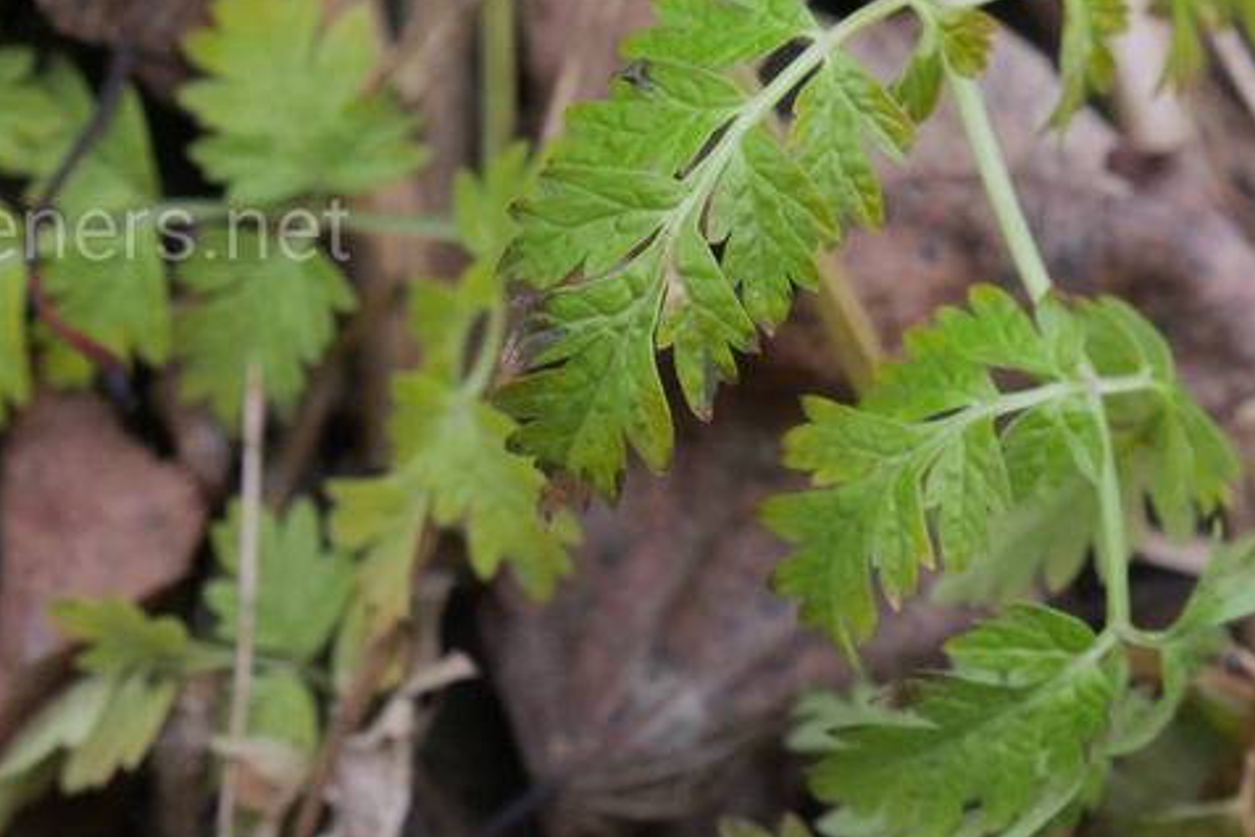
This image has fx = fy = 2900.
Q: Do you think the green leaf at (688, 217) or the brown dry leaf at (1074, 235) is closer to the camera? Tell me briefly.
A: The green leaf, by the look of it.
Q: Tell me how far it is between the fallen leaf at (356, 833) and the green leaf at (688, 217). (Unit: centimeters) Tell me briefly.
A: I get 8.5 cm.
